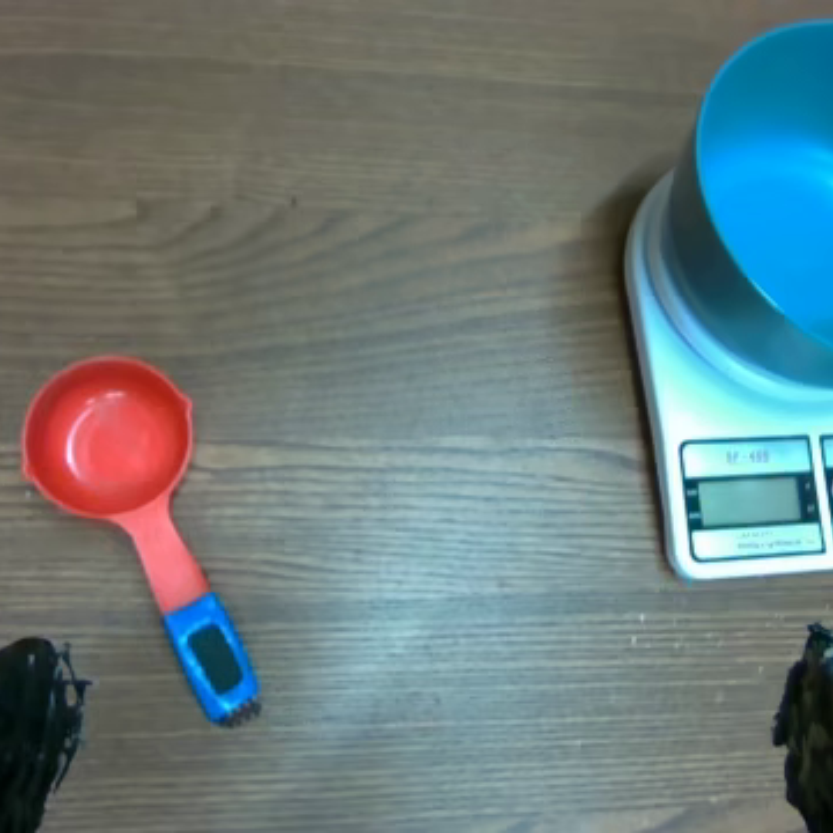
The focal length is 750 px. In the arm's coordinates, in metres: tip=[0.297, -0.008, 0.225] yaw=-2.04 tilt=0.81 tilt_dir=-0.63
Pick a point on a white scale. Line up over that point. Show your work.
White scale: pixel (806, 470)
Where the gripper would land: (340, 682)
Offset right in the picture ~ 0.212 m
Offset up in the picture ~ 0.094 m
Picture right, in the arm's axes = (cos(yaw), sin(yaw)) = (cos(-2.04), sin(-2.04)) = (-0.452, -0.892)
Picture up, in the arm's axes = (-sin(yaw), cos(yaw)) = (0.892, -0.452)
Move = offset right * picture right + offset up * picture up = 0.212 * (-0.452, -0.892) + 0.094 * (0.892, -0.452) = (-0.012, -0.232) m
Target = tip + move = (0.297, -0.008) + (-0.012, -0.232) = (0.285, -0.240) m
Distance to move = sqrt((-0.012)**2 + (-0.232)**2) = 0.232 m
Lined up before moving (within 0.02 m)? 0.232 >= 0.02, so no
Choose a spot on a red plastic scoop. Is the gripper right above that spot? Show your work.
Red plastic scoop: pixel (105, 436)
Where the gripper would land: (340, 682)
Offset right in the picture ~ -0.104 m
Offset up in the picture ~ 0.096 m
Picture right, in the arm's axes = (cos(yaw), sin(yaw)) = (cos(-2.04), sin(-2.04)) = (-0.452, -0.892)
Picture up, in the arm's axes = (-sin(yaw), cos(yaw)) = (0.892, -0.452)
Move = offset right * picture right + offset up * picture up = -0.104 * (-0.452, -0.892) + 0.096 * (0.892, -0.452) = (0.133, 0.049) m
Target = tip + move = (0.297, -0.008) + (0.133, 0.049) = (0.430, 0.041) m
Distance to move = sqrt(0.133**2 + 0.049**2) = 0.142 m
Lined up (within 0.02 m)? 0.142 >= 0.02, so no
